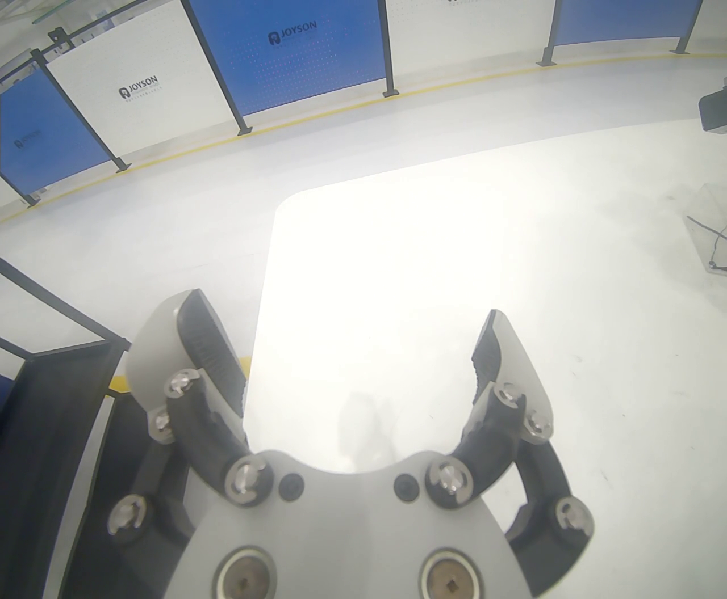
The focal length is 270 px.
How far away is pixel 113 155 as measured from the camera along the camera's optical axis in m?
2.714

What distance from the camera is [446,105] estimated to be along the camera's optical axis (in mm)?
2109

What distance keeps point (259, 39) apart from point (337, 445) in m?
3.024

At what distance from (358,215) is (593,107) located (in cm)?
241.5

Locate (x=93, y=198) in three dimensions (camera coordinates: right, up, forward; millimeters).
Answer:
(-2625, 1020, 2584)

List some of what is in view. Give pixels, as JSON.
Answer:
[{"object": "plate", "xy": [706, 227]}]

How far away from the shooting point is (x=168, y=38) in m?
2.028

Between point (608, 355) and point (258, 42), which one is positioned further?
point (258, 42)

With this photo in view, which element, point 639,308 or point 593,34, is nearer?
point 639,308

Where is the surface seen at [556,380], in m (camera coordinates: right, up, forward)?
(0.166, -0.067, 0.215)

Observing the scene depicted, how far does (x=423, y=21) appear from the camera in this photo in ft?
6.800

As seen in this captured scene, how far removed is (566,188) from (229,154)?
2771mm

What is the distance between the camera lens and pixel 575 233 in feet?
0.986

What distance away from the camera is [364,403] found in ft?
0.775

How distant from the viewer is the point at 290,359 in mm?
278

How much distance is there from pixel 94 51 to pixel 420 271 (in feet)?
11.632

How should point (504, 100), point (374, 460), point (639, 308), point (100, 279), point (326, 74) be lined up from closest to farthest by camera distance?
point (374, 460), point (639, 308), point (100, 279), point (504, 100), point (326, 74)

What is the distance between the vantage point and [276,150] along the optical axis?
2.242 m
